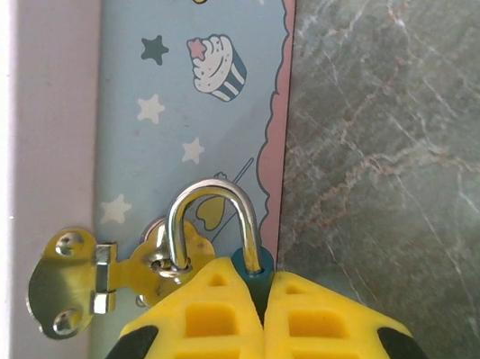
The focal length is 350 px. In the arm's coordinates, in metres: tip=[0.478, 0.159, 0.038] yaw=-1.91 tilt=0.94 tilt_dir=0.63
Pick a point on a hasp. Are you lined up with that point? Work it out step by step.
Hasp: at (70, 281)
Spot straight below the gripper: (316, 272)
Offset right in the image: about -0.012 m
Offset up in the image: about 0.008 m (as if seen from straight overhead; perspective puts the point's pixel below the landing spot)
Image right, in the arm's axes = (cos(yaw), sin(yaw)) = (cos(-1.91), sin(-1.91)) = (-0.333, -0.943)
Image up, in the arm's axes = (-sin(yaw), cos(yaw)) = (0.943, -0.333)
Move = offset right * image right + offset up * image up = -0.012 * (-0.333, -0.943) + 0.008 * (0.943, -0.333) = (0.012, 0.009) m
New position = tip + move = (0.478, 0.159) + (0.012, 0.009) = (0.490, 0.168) m
Length of the move = sqrt(0.012^2 + 0.009^2) = 0.015 m
Lined up (within 0.02 m)? 0.015 < 0.02, so yes
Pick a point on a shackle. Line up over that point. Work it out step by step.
Shackle: at (212, 184)
Spot straight below the gripper: (316, 272)
Offset right in the image: about -0.001 m
Offset up in the image: about 0.028 m
Image right, in the arm's axes = (cos(yaw), sin(yaw)) = (cos(-1.91), sin(-1.91)) = (-0.333, -0.943)
Image up, in the arm's axes = (-sin(yaw), cos(yaw)) = (0.943, -0.333)
Move = offset right * image right + offset up * image up = -0.001 * (-0.333, -0.943) + 0.028 * (0.943, -0.333) = (0.027, -0.008) m
New position = tip + move = (0.478, 0.159) + (0.027, -0.008) = (0.505, 0.151) m
Length of the move = sqrt(0.027^2 + (-0.008)^2) = 0.028 m
Already lined up (within 0.02 m)? 0.028 >= 0.02, so no
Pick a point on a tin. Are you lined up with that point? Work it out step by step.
Tin: at (191, 104)
Spot straight below the gripper: (316, 272)
Offset right in the image: about -0.008 m
Offset up in the image: about 0.047 m
Image right, in the arm's axes = (cos(yaw), sin(yaw)) = (cos(-1.91), sin(-1.91)) = (-0.333, -0.943)
Image up, in the arm's axes = (-sin(yaw), cos(yaw)) = (0.943, -0.333)
Move = offset right * image right + offset up * image up = -0.008 * (-0.333, -0.943) + 0.047 * (0.943, -0.333) = (0.047, -0.008) m
New position = tip + move = (0.478, 0.159) + (0.047, -0.008) = (0.525, 0.151) m
Length of the move = sqrt(0.047^2 + (-0.008)^2) = 0.048 m
Lined up (within 0.02 m)? 0.048 >= 0.02, so no
